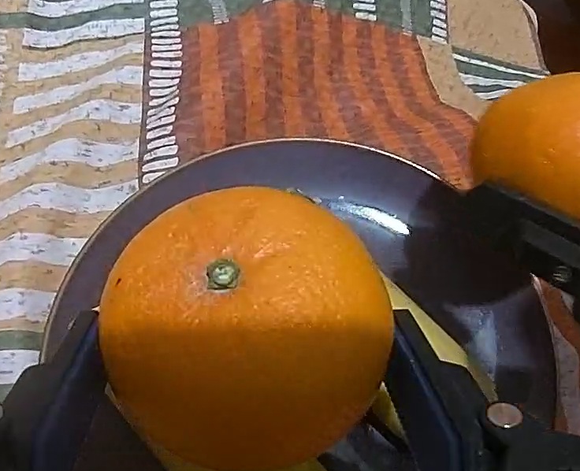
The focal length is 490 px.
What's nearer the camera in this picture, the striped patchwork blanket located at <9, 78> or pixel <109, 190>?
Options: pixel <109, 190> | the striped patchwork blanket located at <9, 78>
pixel <109, 190>
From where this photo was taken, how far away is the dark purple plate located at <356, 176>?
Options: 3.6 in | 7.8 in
7.8 in
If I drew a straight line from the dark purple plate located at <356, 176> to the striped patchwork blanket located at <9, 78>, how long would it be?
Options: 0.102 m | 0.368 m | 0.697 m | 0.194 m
0.194 m
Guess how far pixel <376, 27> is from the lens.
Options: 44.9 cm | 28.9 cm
28.9 cm
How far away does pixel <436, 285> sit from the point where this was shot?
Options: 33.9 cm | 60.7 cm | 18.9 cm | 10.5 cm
18.9 cm
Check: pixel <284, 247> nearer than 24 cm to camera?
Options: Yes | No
Yes
